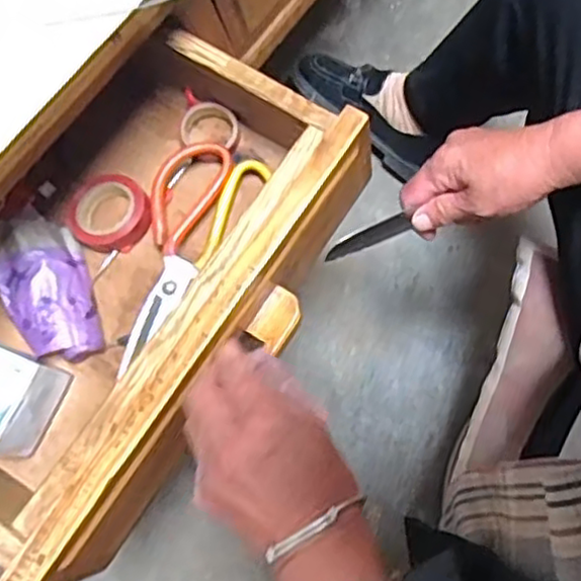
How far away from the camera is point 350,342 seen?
893 millimetres

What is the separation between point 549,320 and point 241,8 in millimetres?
394

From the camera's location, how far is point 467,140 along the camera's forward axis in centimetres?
45.9

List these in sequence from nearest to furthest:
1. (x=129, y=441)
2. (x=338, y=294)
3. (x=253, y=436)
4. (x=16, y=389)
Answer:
(x=253, y=436) → (x=129, y=441) → (x=16, y=389) → (x=338, y=294)

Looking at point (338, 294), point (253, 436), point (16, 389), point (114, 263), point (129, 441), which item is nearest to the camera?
point (253, 436)

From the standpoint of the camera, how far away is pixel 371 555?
0.39 meters

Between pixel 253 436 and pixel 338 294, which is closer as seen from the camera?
pixel 253 436

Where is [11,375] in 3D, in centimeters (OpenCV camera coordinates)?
(-18.8, 5.4, 54.5)

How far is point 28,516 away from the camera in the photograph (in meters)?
0.50

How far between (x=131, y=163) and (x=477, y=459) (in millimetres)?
393

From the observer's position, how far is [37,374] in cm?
55.2

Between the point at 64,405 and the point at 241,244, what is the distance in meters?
0.20

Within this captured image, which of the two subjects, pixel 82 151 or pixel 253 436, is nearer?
pixel 253 436

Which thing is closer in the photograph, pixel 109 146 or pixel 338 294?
pixel 109 146

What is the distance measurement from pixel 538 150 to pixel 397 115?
17.66 inches

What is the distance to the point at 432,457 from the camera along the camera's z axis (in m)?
0.84

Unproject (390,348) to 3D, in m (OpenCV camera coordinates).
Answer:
(0.131, 0.072, 0.884)

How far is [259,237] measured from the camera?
50.8 cm

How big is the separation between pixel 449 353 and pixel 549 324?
1.143ft

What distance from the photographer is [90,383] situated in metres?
0.60

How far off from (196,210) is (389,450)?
40.0cm

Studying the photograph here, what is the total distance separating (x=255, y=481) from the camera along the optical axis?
0.41 meters

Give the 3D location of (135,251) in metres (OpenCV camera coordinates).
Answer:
(-0.127, -0.037, 0.622)
